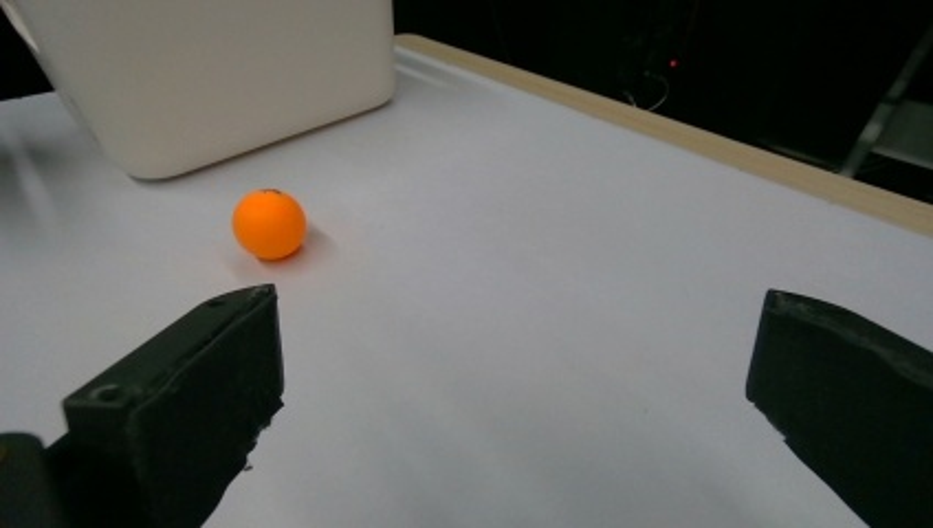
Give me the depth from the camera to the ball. Roughly 26.1 cm from the viewpoint.
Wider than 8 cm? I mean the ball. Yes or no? no
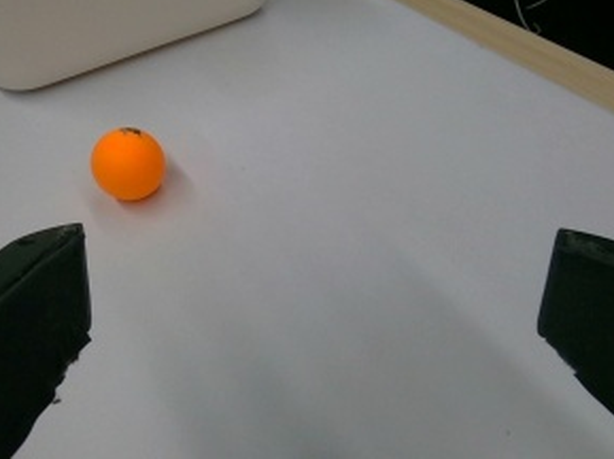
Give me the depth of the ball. Roughly 24.2 cm from the viewpoint.
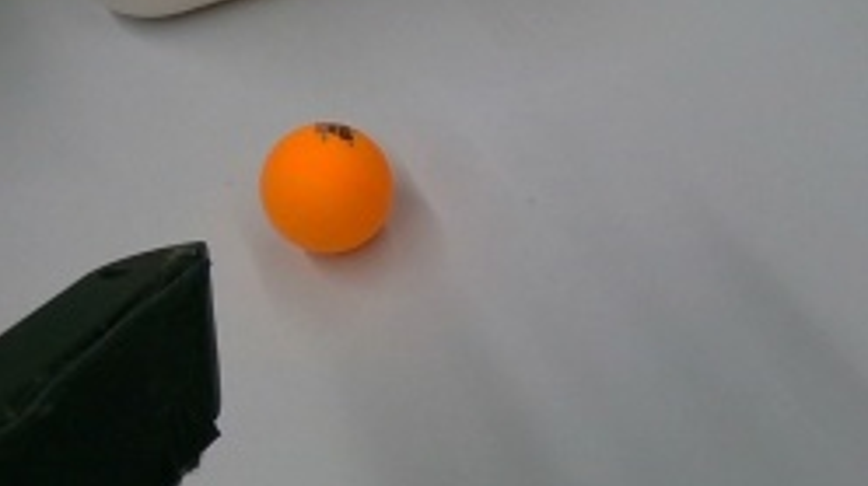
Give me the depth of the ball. Roughly 21.9 cm from the viewpoint.
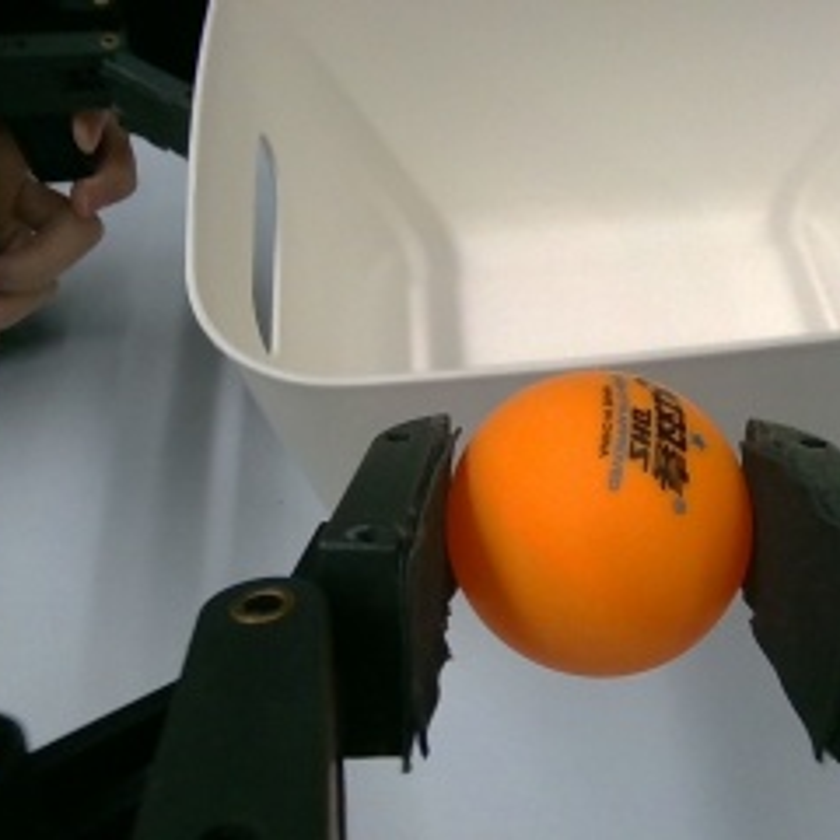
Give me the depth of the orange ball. Roughly 7.2 cm from the viewpoint.
